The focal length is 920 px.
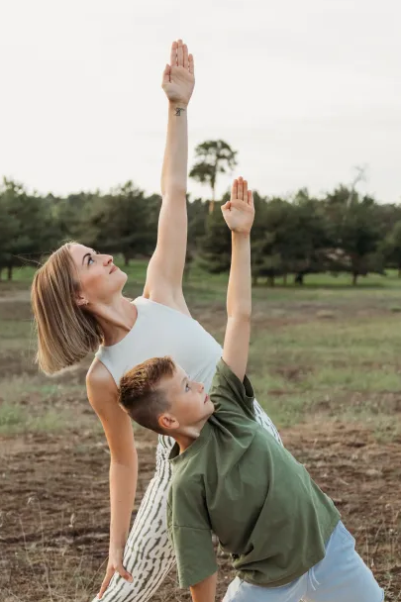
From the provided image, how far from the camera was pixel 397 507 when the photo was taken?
6.77 meters

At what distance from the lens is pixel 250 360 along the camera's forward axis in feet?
56.1

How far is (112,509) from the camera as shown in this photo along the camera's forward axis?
3358 millimetres

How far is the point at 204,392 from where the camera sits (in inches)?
111

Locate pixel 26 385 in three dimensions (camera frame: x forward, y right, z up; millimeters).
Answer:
(14547, -2736, -1334)

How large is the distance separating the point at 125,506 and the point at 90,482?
4.55 m

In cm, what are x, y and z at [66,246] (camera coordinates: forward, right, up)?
(329, -47, 19)

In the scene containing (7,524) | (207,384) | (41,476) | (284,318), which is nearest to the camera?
(207,384)

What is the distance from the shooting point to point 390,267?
59531 mm

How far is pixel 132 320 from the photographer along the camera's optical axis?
3327 mm

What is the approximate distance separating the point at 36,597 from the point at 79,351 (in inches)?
97.1

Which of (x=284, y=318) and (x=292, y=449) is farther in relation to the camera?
(x=284, y=318)

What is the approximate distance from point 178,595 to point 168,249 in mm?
2485

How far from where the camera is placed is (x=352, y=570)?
311cm

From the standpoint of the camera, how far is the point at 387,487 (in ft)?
24.2

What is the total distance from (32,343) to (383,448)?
14.1m

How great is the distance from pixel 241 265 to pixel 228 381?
0.45 metres

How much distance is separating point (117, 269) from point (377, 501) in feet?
14.2

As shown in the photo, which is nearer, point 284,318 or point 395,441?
point 395,441

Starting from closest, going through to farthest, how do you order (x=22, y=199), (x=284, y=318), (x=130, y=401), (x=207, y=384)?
(x=130, y=401)
(x=207, y=384)
(x=284, y=318)
(x=22, y=199)

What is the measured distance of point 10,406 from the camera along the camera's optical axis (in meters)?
12.0

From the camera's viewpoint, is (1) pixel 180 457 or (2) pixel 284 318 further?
(2) pixel 284 318

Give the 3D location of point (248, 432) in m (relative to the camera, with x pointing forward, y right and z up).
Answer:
(2.92, 0.15, -0.42)
